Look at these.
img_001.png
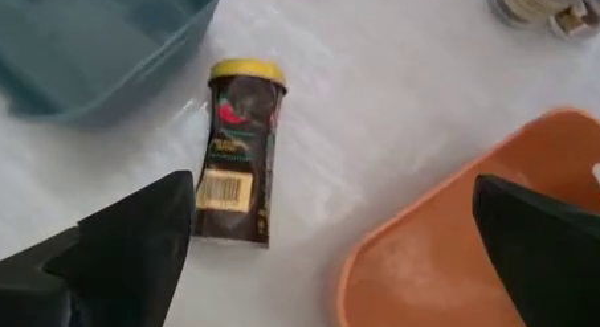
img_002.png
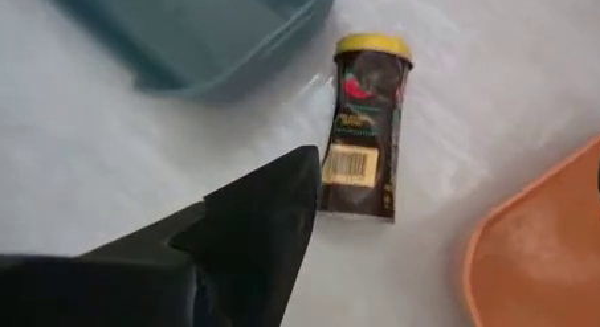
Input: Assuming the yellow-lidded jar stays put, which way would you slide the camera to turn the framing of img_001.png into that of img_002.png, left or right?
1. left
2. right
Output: 1
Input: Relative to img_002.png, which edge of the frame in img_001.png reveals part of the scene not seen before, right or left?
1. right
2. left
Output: 1
